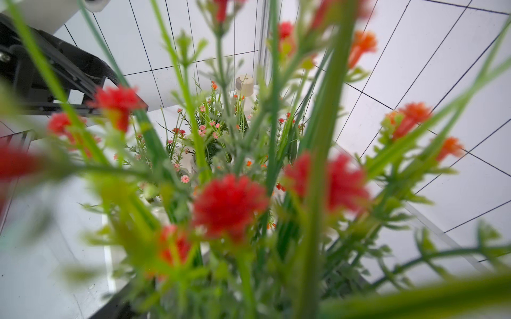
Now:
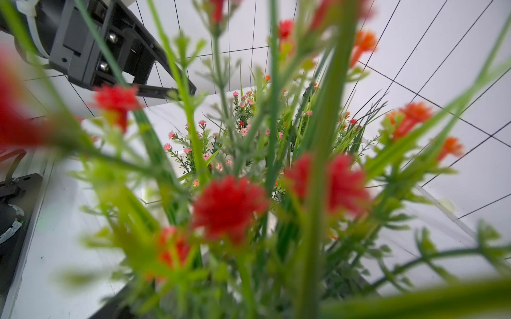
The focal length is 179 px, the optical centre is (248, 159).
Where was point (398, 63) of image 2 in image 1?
hidden
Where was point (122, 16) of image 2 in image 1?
moved
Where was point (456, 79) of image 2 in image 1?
[389, 77]
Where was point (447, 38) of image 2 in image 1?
[378, 41]
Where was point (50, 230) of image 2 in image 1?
[12, 248]
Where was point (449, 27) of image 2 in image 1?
[378, 31]
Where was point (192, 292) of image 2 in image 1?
on the gripper
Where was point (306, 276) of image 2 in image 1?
on the gripper
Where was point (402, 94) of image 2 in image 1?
[351, 92]
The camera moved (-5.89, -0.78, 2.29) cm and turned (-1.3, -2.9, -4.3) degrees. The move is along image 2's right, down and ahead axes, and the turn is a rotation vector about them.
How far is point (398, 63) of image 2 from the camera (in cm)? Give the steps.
Same point in image 1: hidden, so can't triangulate
Depth ≈ 39.2 cm
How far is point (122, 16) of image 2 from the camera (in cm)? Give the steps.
Same point in image 1: it moved, so can't triangulate
Depth ≈ 14.1 cm
